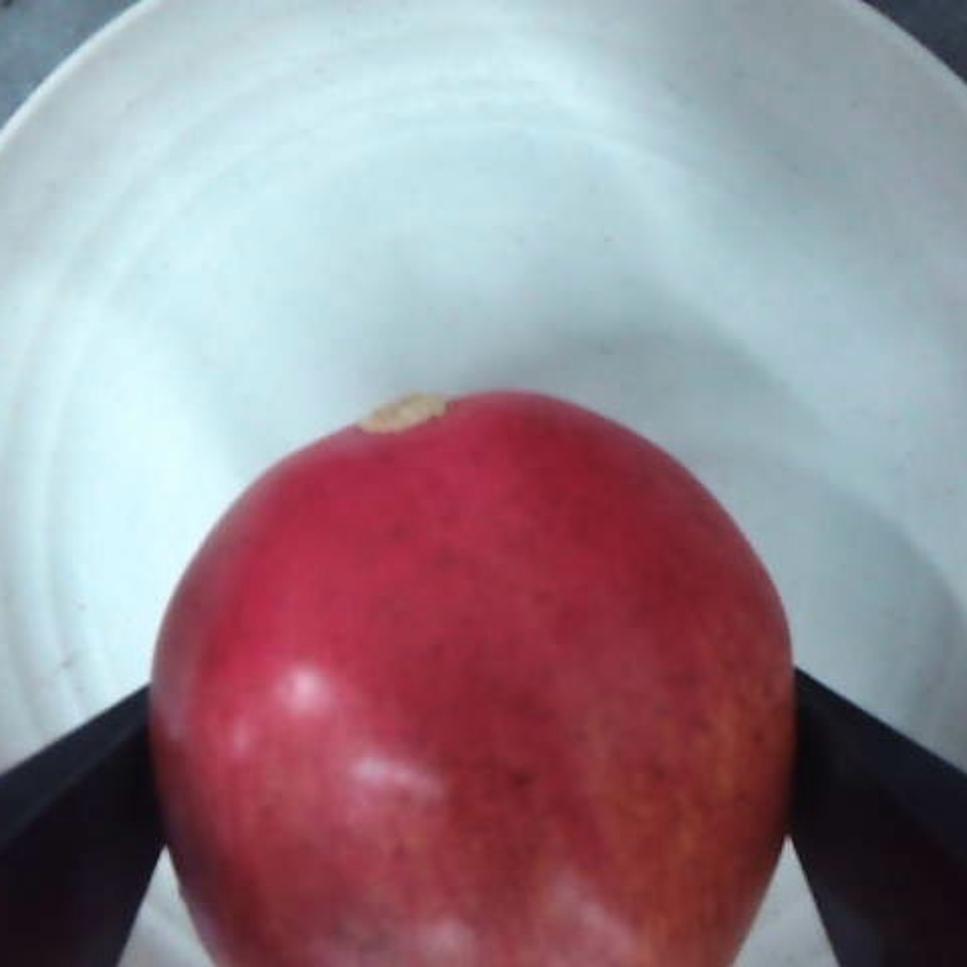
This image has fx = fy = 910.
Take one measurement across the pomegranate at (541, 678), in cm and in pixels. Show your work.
Real span ≈ 7.1 cm
Opposite edges: (154, 678), (792, 678)
Span in the image = 792 − 154 = 638 px
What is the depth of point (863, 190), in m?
0.14
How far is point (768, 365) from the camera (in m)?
0.16
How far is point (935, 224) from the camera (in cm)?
13.7
